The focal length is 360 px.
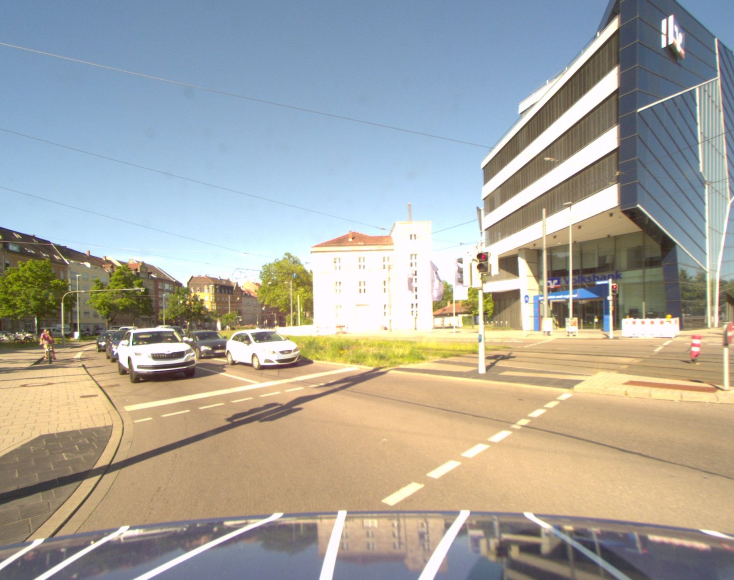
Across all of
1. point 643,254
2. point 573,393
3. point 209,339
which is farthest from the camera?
point 643,254

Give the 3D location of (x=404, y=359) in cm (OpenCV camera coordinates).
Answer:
(141, 274, 1399)

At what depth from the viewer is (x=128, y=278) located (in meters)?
62.0

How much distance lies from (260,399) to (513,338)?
21.0m

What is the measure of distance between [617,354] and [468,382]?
9.30m

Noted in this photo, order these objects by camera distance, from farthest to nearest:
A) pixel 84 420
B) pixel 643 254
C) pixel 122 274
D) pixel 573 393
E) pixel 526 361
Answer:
pixel 122 274 → pixel 643 254 → pixel 526 361 → pixel 573 393 → pixel 84 420

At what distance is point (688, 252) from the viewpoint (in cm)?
2949

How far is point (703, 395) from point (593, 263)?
3240 cm

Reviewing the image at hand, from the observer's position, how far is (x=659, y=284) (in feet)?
115

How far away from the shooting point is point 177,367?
1031cm

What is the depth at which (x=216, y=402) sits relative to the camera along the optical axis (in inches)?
307

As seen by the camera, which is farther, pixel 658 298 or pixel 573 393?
pixel 658 298

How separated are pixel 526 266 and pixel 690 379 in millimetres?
30312

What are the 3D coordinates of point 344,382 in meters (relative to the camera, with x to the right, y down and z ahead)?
(-0.66, 2.58, 9.89)

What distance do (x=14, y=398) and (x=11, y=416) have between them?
2.37m

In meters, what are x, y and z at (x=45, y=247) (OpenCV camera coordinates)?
(-62.71, -8.26, 67.79)

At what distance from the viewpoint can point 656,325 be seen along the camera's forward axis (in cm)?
2105

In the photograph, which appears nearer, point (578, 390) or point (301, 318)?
point (578, 390)

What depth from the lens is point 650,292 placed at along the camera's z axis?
35.3 metres

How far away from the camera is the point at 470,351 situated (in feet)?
53.6

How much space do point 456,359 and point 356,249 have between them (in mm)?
41375

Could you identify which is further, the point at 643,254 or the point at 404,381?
the point at 643,254

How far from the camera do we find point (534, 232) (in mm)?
34452
